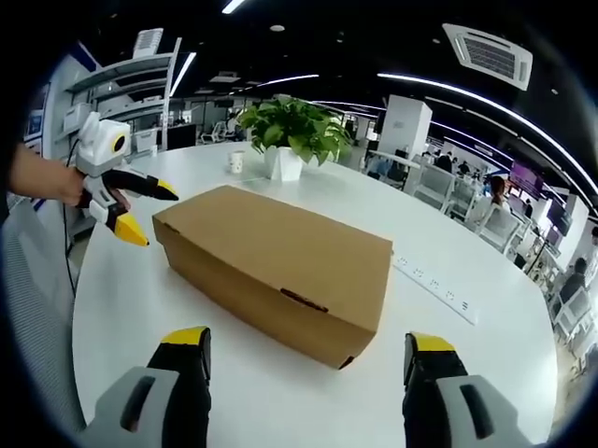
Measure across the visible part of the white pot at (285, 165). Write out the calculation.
Physical span ≈ 12.8 cm
Edges: (266, 164), (303, 164)
Span in the image = 303 − 266 = 37 px
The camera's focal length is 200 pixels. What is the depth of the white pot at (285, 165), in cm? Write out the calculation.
Distance from the camera = focal length × physical span ÷ span in the image = 200 × 12.8 ÷ 37 = 69.2 cm
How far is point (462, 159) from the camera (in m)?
4.506
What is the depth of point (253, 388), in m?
0.150
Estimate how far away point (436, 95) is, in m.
3.054
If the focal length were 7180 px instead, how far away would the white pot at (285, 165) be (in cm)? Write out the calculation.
Distance from the camera = focal length × physical span ÷ span in the image = 7180 × 12.8 ÷ 37 = 2483.9 cm
